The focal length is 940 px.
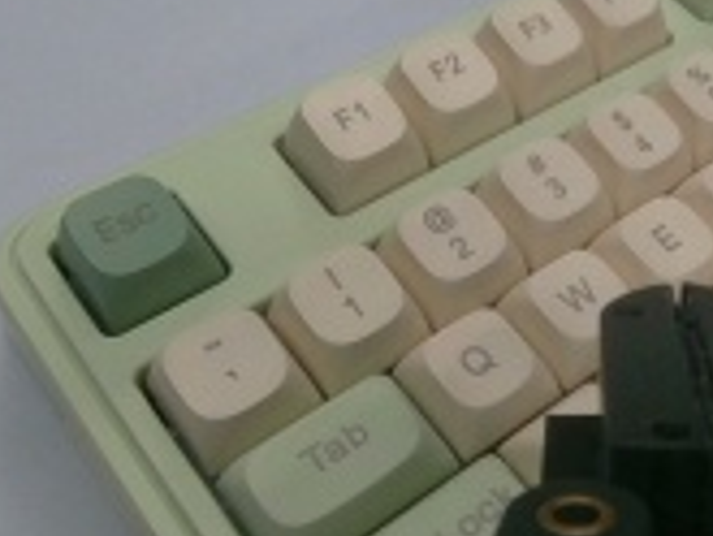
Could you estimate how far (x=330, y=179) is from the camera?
0.502ft

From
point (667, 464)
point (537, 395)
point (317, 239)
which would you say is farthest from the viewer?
point (317, 239)

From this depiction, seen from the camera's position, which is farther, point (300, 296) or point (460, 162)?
point (460, 162)

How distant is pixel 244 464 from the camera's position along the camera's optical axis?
0.125 metres

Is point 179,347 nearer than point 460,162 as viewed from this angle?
Yes

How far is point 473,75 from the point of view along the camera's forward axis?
0.159 metres

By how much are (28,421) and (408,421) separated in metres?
0.076

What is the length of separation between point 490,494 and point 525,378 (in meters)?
0.018

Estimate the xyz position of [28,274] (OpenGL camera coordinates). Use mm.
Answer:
(-46, -1, -152)

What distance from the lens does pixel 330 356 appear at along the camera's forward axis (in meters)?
0.134

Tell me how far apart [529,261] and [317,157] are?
3.7 cm

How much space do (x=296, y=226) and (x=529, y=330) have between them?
0.135 ft

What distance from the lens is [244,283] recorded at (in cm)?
14.7

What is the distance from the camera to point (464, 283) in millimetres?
138

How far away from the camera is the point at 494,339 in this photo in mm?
133

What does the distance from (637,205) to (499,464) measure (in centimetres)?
5.2

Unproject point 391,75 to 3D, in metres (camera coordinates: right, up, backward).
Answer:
(0.006, 0.032, -0.161)

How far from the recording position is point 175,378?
13.1 cm

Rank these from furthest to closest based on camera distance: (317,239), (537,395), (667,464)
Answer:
(317,239) > (537,395) > (667,464)

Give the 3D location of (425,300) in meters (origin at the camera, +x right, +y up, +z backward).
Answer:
(0.011, -0.005, -0.140)

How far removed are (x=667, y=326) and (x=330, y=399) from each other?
62 millimetres

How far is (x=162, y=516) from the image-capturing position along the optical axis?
0.129 meters
